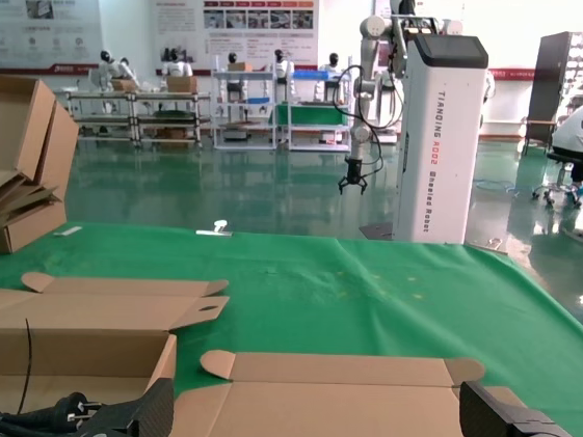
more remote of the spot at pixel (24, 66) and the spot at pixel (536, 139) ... The spot at pixel (24, 66)
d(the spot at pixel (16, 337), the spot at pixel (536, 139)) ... 5.63m
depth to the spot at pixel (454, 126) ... 1.55m
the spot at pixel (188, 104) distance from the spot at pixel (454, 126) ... 4.92m
